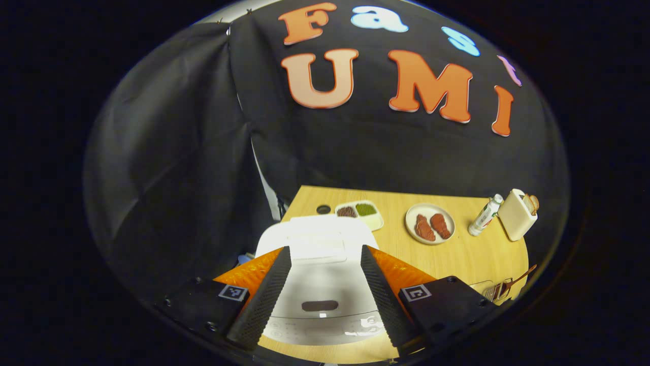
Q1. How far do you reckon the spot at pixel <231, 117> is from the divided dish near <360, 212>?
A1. Approximately 81.4 cm

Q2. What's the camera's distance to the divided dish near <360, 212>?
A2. Approximately 56.7 cm

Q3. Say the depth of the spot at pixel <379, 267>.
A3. Approximately 10.8 cm

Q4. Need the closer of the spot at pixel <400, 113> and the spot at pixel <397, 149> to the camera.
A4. The spot at pixel <400, 113>

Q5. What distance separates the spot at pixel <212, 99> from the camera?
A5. Approximately 53.4 cm

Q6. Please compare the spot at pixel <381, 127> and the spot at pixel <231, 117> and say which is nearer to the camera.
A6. The spot at pixel <381, 127>

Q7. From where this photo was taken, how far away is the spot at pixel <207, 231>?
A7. Approximately 61.2 cm

